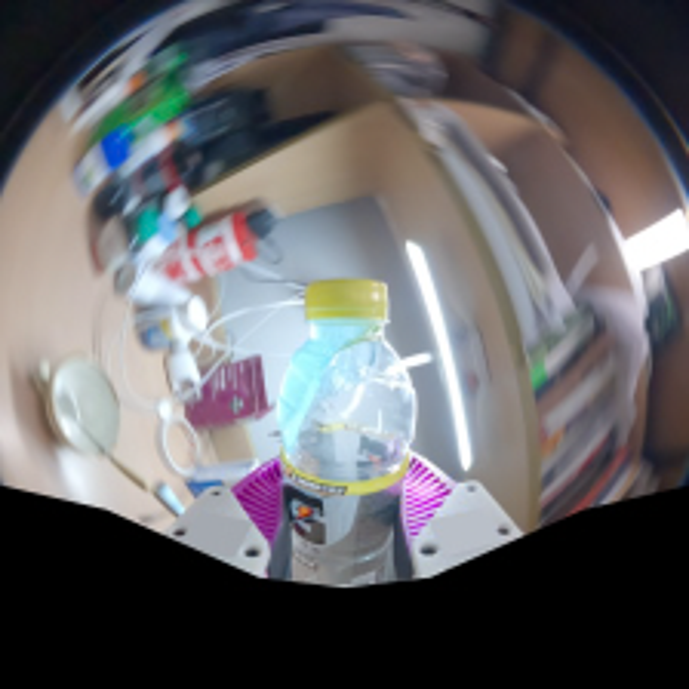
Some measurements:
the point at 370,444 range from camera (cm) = 8.4
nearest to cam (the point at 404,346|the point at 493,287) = point at 493,287
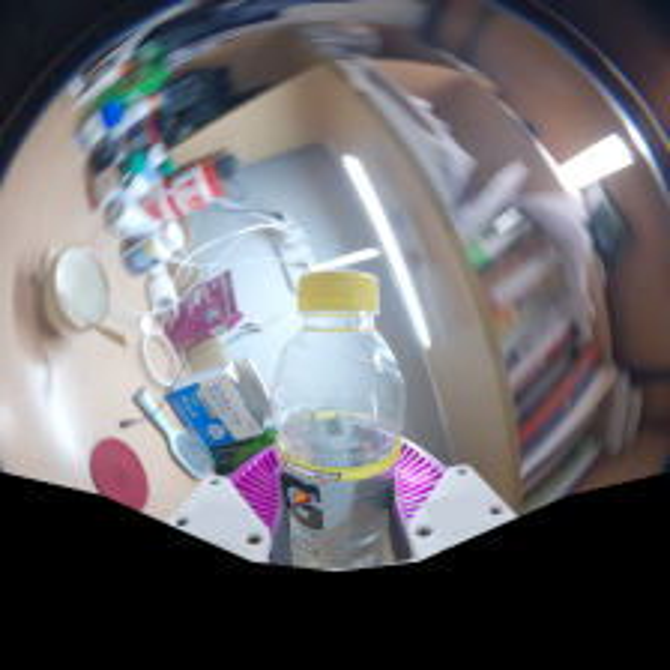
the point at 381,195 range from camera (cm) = 36.6
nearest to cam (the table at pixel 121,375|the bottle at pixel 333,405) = bottle
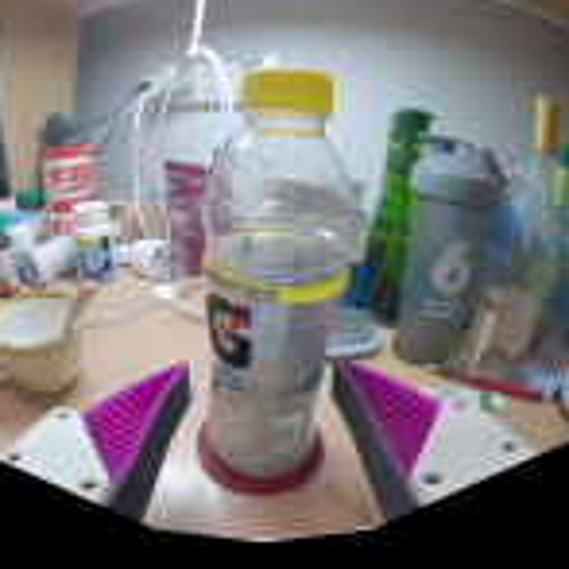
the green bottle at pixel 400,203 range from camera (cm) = 37.3
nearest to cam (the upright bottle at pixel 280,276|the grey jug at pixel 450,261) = upright bottle
